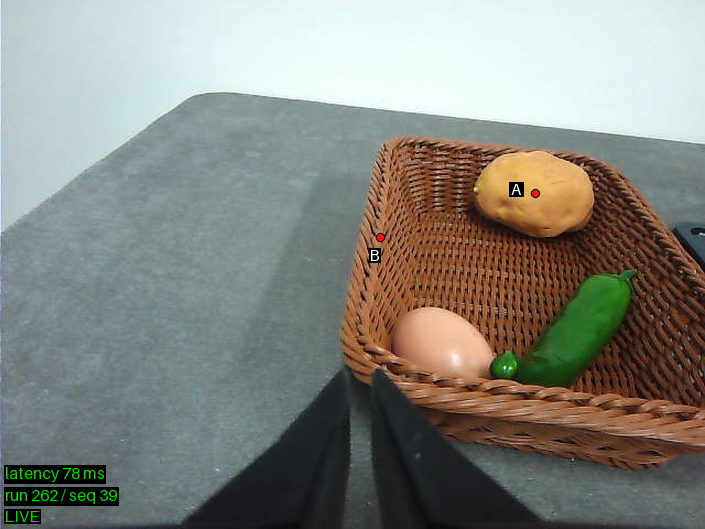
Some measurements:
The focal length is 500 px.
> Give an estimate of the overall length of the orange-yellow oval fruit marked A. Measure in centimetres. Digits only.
9.2
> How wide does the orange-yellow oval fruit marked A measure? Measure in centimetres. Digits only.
6.2
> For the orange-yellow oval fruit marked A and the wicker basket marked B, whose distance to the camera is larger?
orange-yellow oval fruit
